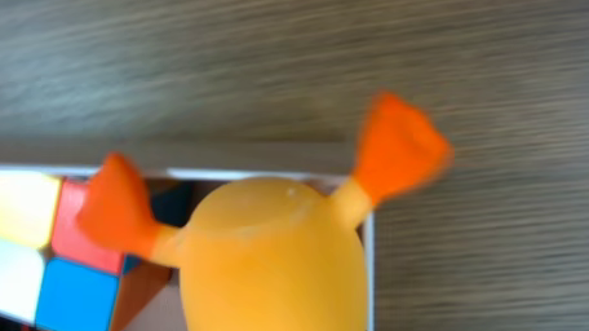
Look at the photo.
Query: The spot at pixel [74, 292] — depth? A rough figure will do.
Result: Around 13cm
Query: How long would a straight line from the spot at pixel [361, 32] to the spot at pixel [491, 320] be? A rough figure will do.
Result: Around 13cm
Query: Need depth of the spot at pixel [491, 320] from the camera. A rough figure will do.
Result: Around 17cm
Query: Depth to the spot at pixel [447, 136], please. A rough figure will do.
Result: Around 16cm
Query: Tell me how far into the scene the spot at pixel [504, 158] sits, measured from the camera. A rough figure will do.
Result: Around 16cm
